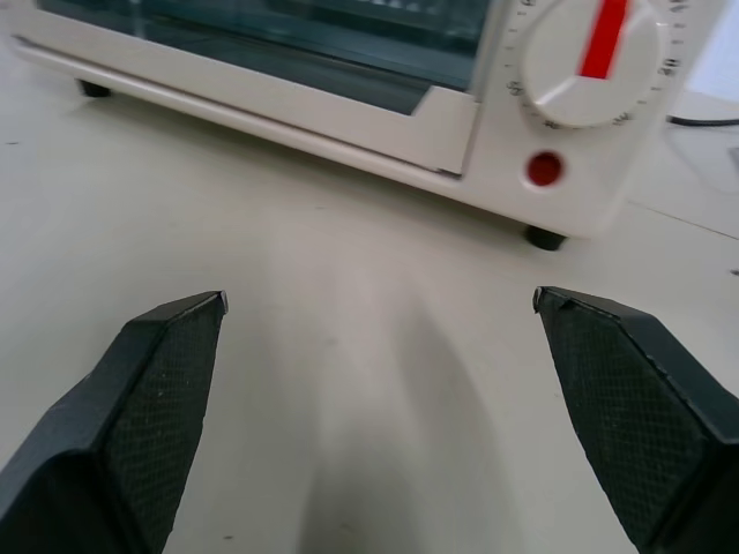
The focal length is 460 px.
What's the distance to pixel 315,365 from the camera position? Relative to the camera, pixel 315,365 sits at a depth of 0.144 metres.
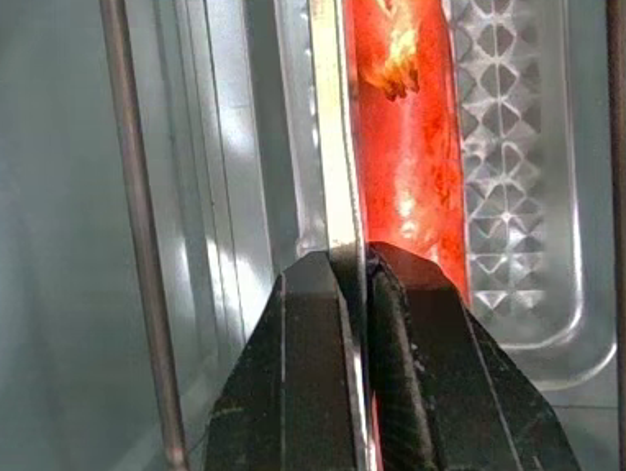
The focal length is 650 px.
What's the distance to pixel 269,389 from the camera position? Relative to the camera, pixel 269,389 sits at a depth of 0.066 metres.
